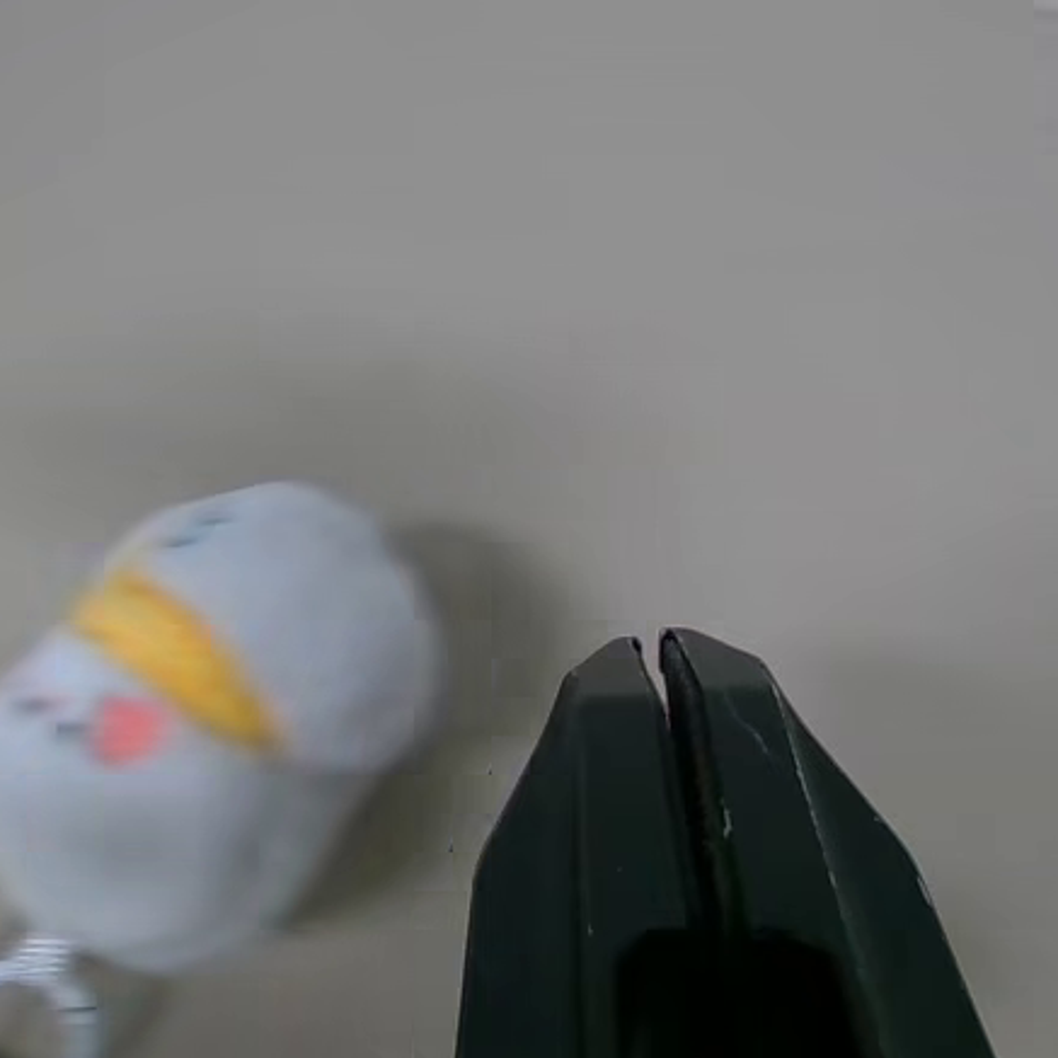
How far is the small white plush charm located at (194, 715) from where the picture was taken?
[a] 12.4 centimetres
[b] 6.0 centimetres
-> [a] 12.4 centimetres
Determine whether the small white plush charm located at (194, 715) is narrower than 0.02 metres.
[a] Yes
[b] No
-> [b] No
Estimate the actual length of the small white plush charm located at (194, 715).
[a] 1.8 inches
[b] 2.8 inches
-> [b] 2.8 inches
